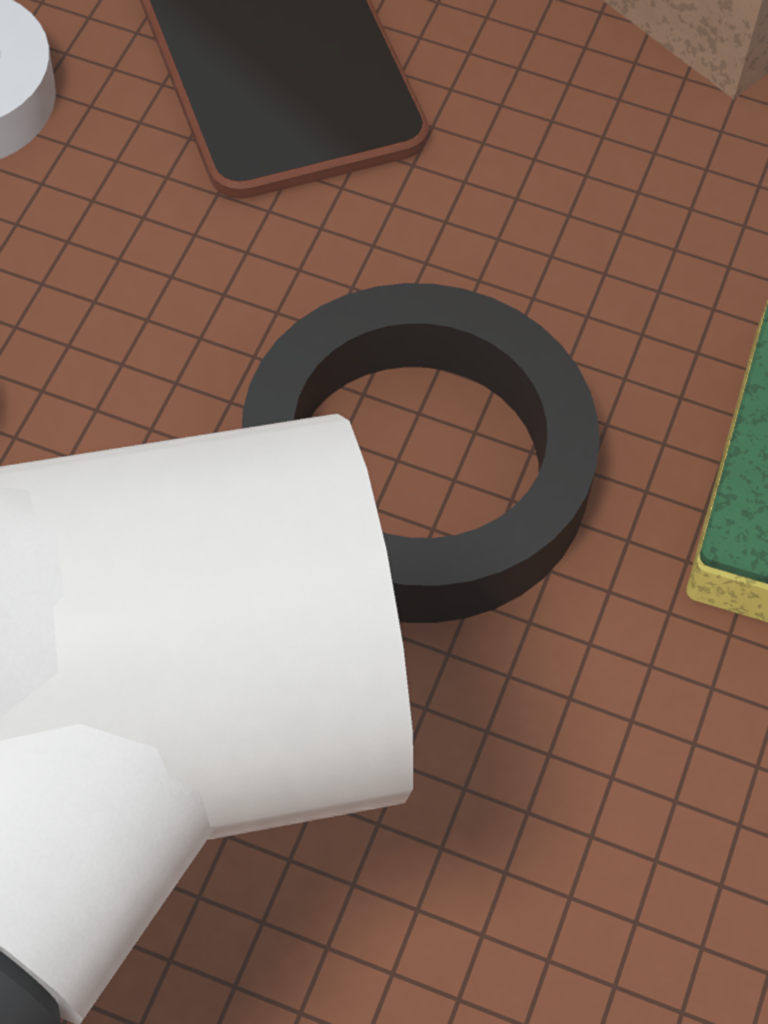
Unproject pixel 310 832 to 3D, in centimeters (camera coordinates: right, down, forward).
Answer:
(-2.0, 8.9, 51.0)

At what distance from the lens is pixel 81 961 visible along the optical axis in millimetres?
335

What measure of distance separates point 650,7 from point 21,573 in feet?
1.328

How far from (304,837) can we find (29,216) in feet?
0.776

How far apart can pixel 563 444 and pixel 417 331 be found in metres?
0.061

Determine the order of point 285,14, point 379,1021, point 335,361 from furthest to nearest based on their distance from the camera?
1. point 285,14
2. point 335,361
3. point 379,1021

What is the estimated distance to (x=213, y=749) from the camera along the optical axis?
1.129 feet

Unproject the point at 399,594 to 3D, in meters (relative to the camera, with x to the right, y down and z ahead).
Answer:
(0.004, 0.024, 0.528)

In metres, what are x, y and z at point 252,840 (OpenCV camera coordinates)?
(-0.036, 0.091, 0.508)

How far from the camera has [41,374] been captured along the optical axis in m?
0.583

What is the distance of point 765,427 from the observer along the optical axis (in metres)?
0.548

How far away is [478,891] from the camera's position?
503mm

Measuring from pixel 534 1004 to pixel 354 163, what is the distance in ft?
0.942

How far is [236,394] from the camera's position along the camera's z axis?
58.1cm

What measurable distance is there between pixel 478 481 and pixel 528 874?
12.6 cm

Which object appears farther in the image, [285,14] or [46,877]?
[285,14]

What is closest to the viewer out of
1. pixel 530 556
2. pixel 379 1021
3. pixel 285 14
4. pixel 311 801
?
pixel 311 801

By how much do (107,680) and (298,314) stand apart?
27.9cm

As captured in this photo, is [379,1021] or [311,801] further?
[379,1021]

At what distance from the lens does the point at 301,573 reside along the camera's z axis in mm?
343

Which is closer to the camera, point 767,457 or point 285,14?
point 767,457

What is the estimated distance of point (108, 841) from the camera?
1.103ft

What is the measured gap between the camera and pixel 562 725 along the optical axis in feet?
1.734
